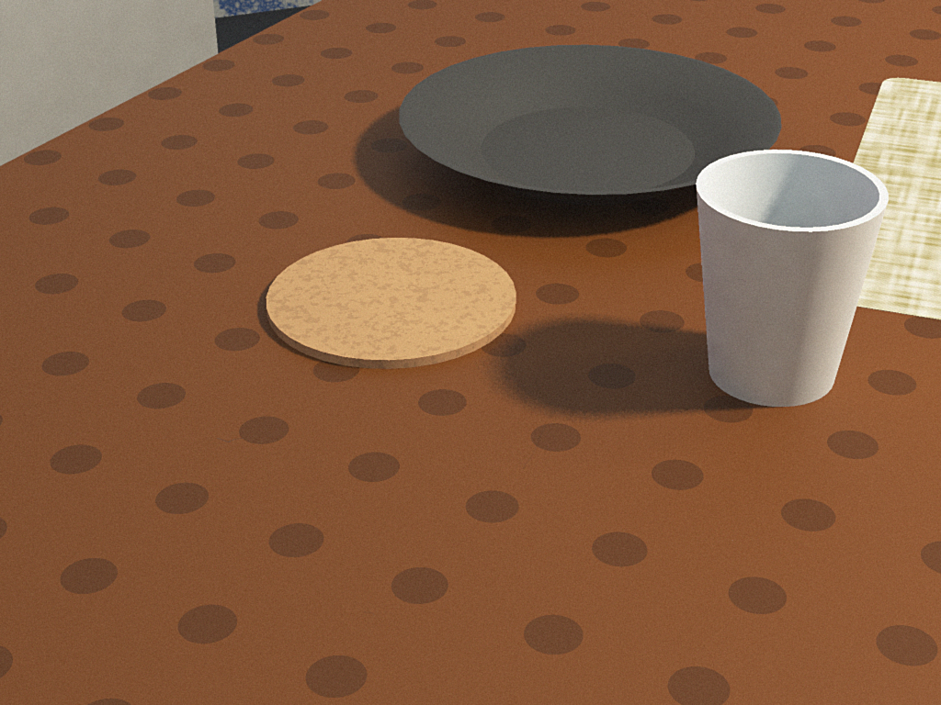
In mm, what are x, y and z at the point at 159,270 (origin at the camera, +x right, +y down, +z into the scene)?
(-134, -35, 684)

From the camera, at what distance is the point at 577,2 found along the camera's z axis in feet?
3.21

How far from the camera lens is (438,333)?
629 mm

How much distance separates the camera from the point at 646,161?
0.77m

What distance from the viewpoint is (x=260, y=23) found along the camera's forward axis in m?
2.92

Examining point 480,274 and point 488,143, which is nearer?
point 480,274

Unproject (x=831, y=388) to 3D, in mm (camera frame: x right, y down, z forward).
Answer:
(136, 14, 600)

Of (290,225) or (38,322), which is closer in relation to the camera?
(38,322)

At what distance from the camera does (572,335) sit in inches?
25.00

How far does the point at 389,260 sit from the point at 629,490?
0.608 ft

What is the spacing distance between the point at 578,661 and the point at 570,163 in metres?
0.35

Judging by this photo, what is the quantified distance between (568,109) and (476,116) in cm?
5.1

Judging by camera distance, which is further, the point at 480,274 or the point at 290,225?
the point at 290,225

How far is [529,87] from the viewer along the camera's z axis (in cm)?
83.1

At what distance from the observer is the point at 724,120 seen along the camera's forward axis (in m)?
0.79

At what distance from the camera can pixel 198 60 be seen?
1907mm

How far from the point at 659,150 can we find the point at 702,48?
0.16 meters
